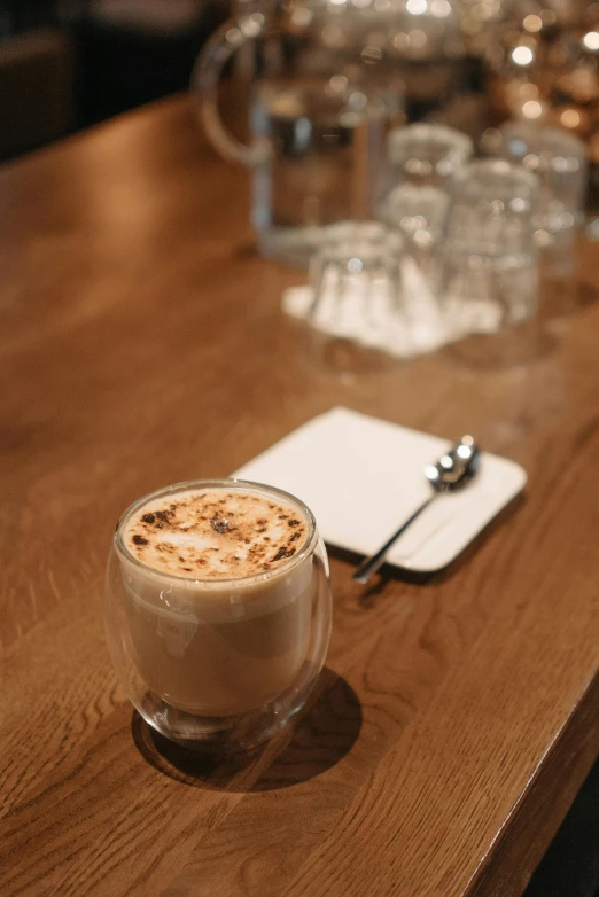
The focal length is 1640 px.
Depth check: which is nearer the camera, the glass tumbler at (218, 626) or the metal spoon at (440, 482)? The glass tumbler is in front.
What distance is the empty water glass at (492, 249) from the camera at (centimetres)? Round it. About 96 cm from the camera.
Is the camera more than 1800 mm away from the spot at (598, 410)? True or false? False
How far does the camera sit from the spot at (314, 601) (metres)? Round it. 0.63 m.
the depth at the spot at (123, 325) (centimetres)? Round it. The depth is 94 cm.
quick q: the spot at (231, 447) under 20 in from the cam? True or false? False
